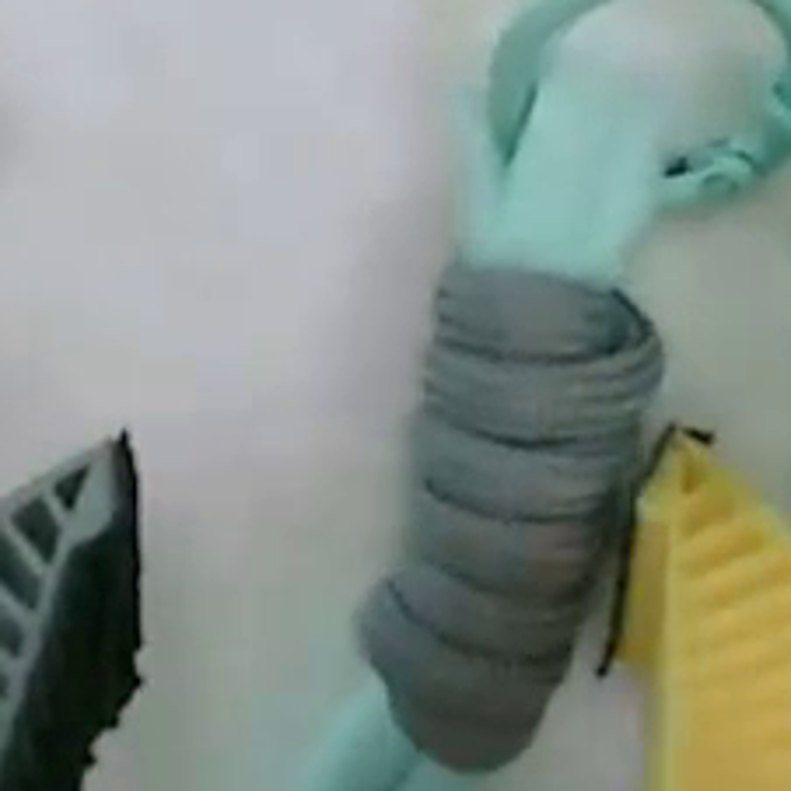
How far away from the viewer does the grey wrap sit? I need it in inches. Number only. 4.4
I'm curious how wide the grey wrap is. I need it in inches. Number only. 0.5
